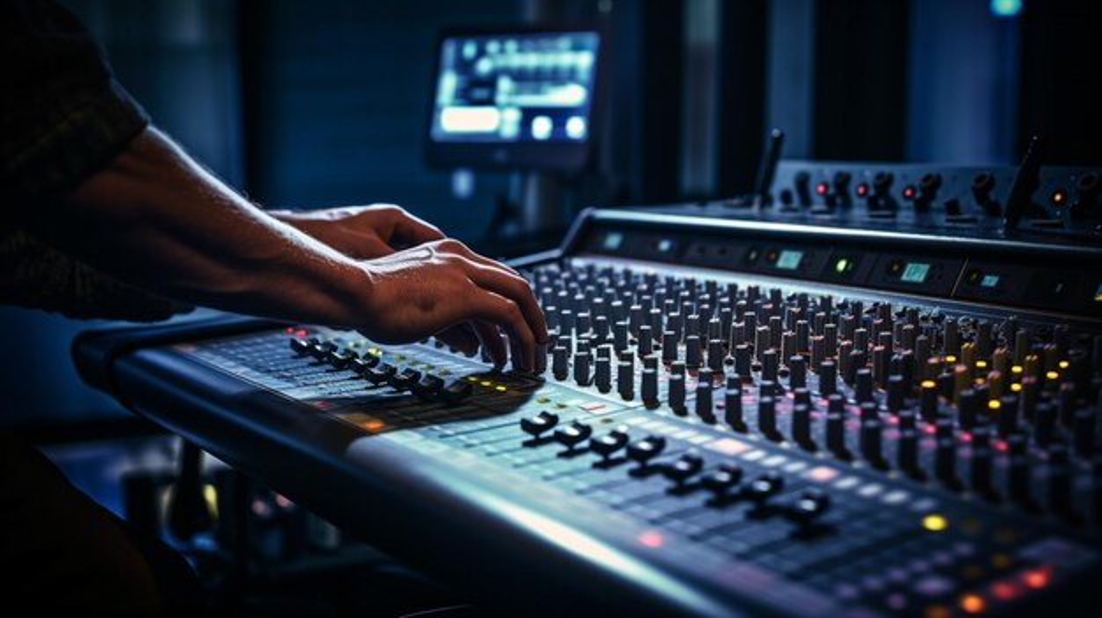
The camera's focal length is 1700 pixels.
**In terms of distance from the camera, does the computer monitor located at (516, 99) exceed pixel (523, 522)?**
yes

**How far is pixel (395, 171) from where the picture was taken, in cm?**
About 614.0 centimeters from the camera.

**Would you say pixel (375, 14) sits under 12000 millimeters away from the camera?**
yes

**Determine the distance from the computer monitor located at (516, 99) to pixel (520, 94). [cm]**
Roughly 2.0 centimeters.

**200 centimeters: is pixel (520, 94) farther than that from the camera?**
yes

